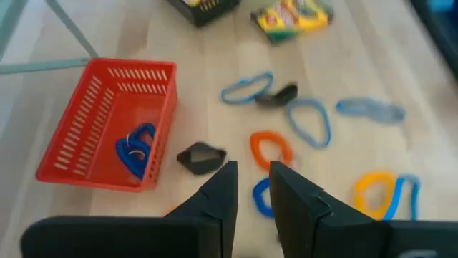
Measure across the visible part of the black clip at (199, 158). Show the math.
True size: about 3.8 cm
Opposite edges: (194, 174), (206, 143)
Apparent size = sqrt((206 - 194)^2 + (174 - 143)^2) = 33 px
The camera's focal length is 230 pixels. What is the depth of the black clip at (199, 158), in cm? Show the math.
Distance from the camera = focal length * true size / apparent size = 230 * 3.8 / 33 = 26.5 cm
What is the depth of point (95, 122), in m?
0.290
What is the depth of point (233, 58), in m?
0.343
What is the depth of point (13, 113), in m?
0.327
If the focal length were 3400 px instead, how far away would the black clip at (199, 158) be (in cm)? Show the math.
Distance from the camera = focal length * true size / apparent size = 3400 * 3.8 / 33 = 391.5 cm
